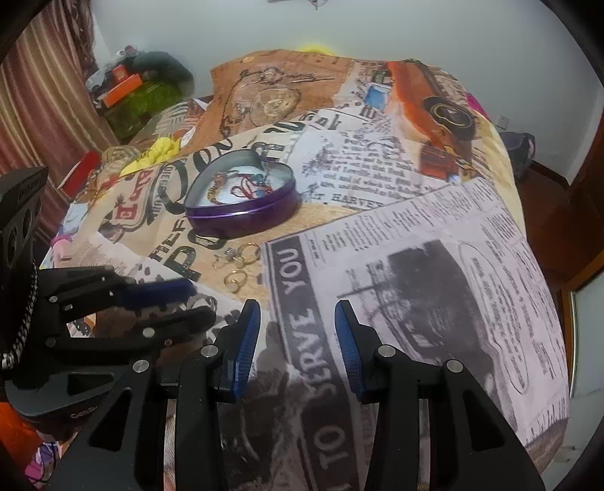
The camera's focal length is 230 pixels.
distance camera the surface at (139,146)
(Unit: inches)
about 31.8 inches
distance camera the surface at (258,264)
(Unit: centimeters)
about 18.1 centimeters
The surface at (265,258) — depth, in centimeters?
about 18.3 centimeters
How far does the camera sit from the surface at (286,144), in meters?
about 0.261 meters
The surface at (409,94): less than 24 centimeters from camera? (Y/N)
N
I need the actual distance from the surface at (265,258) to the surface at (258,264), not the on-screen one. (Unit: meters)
about 0.008 meters
